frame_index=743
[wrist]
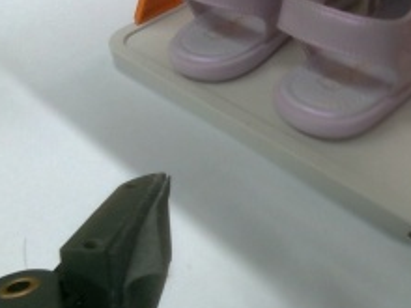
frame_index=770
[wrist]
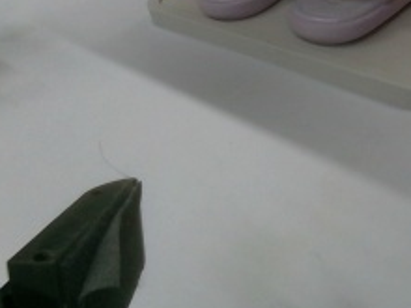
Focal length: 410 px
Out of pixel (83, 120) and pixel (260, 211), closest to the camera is pixel (260, 211).
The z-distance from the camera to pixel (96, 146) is 0.233 m.
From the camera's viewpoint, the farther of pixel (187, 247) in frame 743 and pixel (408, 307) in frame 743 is pixel (187, 247) in frame 743.
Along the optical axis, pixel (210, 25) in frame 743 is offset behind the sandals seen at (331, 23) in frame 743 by 0.081 m.
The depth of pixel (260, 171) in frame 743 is 0.197 m.
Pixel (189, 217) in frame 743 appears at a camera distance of 0.184 m.
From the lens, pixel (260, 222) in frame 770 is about 0.169 m away.
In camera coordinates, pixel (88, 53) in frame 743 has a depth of 0.293 m.
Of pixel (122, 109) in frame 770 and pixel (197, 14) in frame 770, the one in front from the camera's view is pixel (122, 109) in frame 770.
